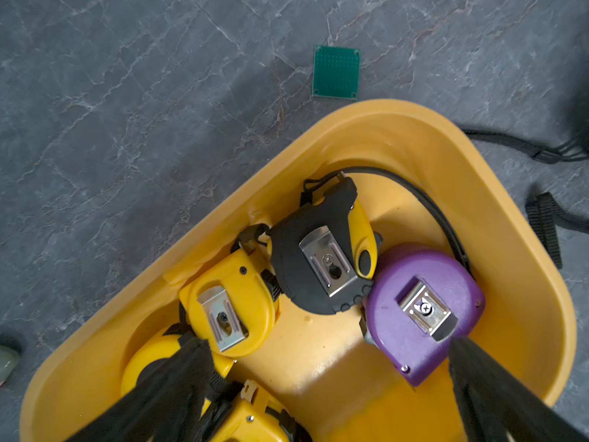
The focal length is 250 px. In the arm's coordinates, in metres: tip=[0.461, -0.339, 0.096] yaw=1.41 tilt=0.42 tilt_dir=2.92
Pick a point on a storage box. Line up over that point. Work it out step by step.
Storage box: pixel (389, 111)
Going straight down, the gripper lands at: (321, 308)
Error right in the image ~ 0.028 m
Error up in the image ~ 0.091 m
Image right, in the arm's axes = (cos(yaw), sin(yaw)) = (cos(1.41), sin(1.41)) = (0.160, 0.987)
Image up, in the arm's axes = (-sin(yaw), cos(yaw)) = (-0.987, 0.160)
Move = error right * image right + error up * image up = 0.028 * (0.160, 0.987) + 0.091 * (-0.987, 0.160) = (-0.085, 0.042) m
Goal = tip + move = (0.461, -0.339) + (-0.085, 0.042) = (0.376, -0.297) m
Distance to move = sqrt((-0.085)**2 + 0.042**2) = 0.095 m
Lined up before the move (within 0.02 m)? 0.095 >= 0.02, so no
